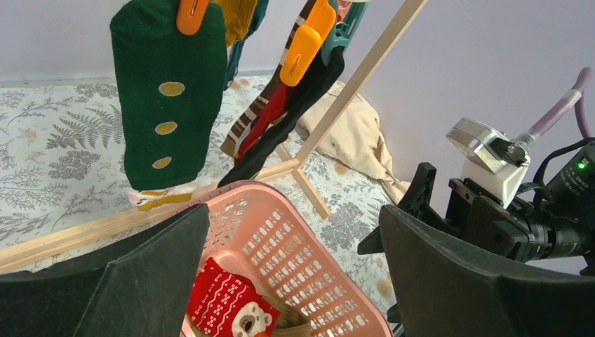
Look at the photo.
Which way does the dark green sock at (170, 63) travel if it's shoved inward, toward the photo's middle, left or right?
right
Suppose the dark green sock at (170, 63) gets nudged to the right in the picture; would it end up more centred?
yes
